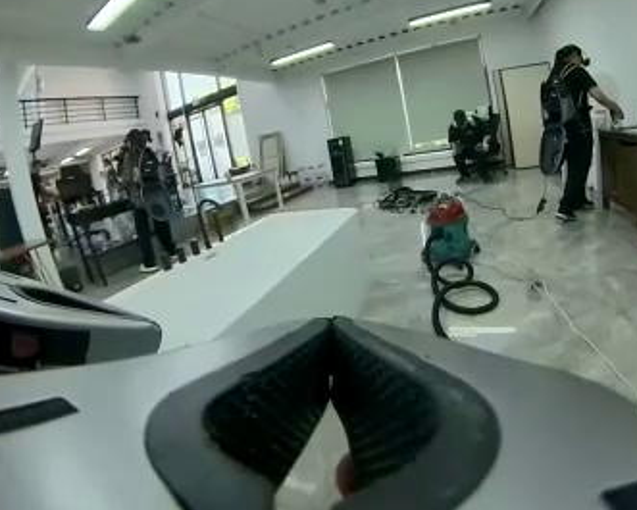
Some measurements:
- deeper object, the spot at (539, 308) vs the vacuum cleaner at (449, 233): the vacuum cleaner at (449, 233)
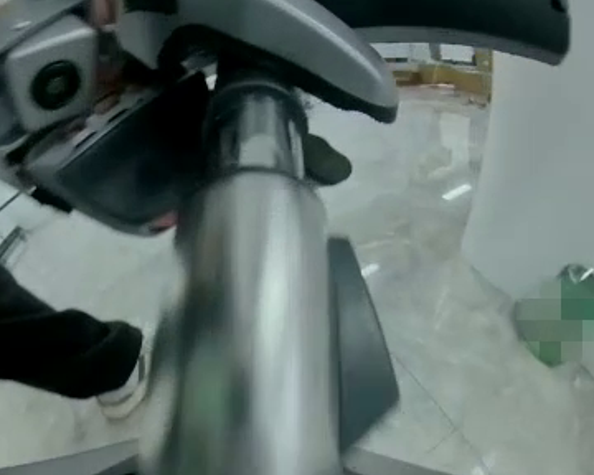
- deeper object, the spot at (386, 263) vs the spot at (454, 395): the spot at (386, 263)
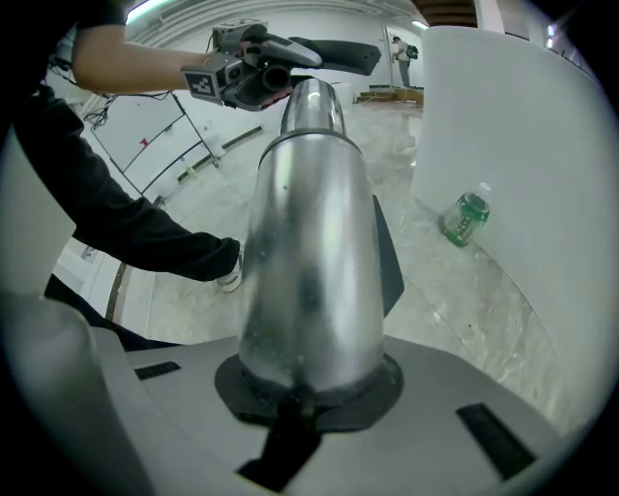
- deeper object, the spot at (426, 223) vs the spot at (217, 214): the spot at (217, 214)
